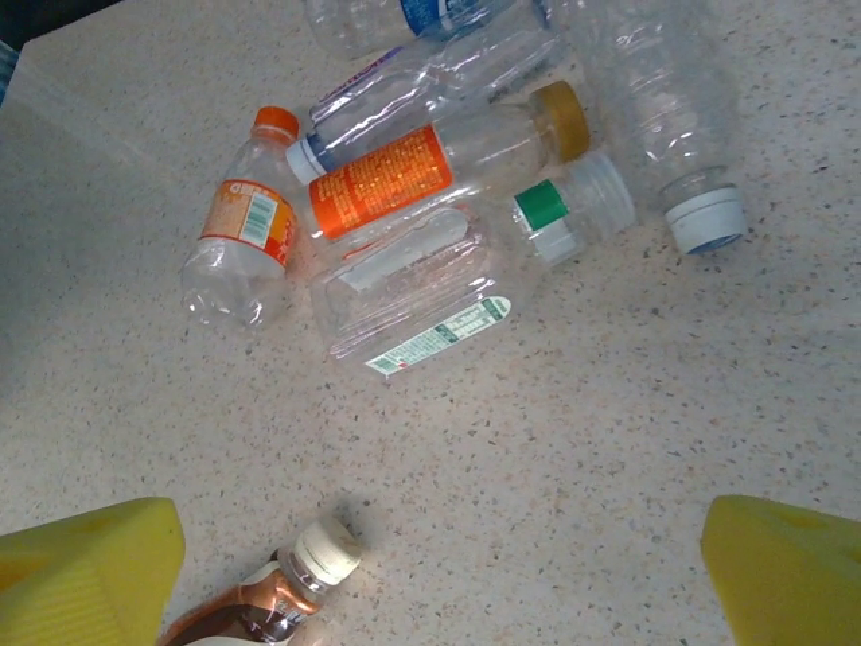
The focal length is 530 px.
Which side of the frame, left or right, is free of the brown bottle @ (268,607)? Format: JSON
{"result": "right"}
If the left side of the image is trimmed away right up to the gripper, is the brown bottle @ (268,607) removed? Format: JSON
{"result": "yes"}
